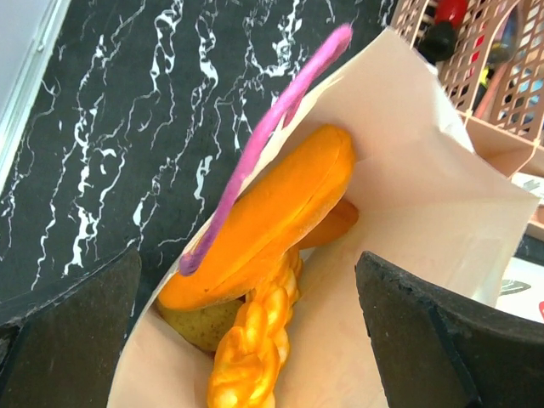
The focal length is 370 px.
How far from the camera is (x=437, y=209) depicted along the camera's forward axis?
25.0 centimetres

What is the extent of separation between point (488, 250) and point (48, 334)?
19.5 cm

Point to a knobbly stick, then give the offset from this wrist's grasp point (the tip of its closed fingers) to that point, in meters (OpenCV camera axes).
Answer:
(259, 339), offset (0.002, 0.071, 0.097)

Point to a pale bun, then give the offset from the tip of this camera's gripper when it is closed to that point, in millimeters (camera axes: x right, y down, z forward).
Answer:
(263, 225), offset (4, -4, 123)

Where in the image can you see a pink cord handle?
[249,157]

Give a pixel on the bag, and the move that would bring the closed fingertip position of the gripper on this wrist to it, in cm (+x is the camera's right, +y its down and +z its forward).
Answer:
(424,195), offset (11.4, -2.6, 10.7)

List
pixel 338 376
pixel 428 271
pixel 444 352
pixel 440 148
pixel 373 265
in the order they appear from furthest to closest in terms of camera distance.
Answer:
pixel 338 376 > pixel 428 271 > pixel 440 148 > pixel 373 265 > pixel 444 352

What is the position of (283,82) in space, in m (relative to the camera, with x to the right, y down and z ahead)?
(0.013, -0.147, 0.446)

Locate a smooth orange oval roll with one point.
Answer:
(284, 208)

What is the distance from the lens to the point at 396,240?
28.5 centimetres

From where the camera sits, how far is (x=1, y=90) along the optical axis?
0.391 meters

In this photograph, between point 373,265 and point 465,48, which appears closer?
point 373,265

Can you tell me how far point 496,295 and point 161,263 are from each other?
1.062ft

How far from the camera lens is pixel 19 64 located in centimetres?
40.1

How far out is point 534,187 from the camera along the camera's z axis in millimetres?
442

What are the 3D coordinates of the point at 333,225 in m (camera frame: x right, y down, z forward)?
(0.062, 0.022, 0.377)

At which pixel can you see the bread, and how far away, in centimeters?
(246, 258), 27.6 centimeters

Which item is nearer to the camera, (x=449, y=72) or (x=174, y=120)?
(x=174, y=120)

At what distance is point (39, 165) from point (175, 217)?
160mm

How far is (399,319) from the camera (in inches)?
4.08

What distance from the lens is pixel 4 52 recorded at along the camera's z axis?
0.381 m

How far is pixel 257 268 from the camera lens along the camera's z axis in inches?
11.15

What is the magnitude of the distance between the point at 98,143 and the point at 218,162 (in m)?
0.136
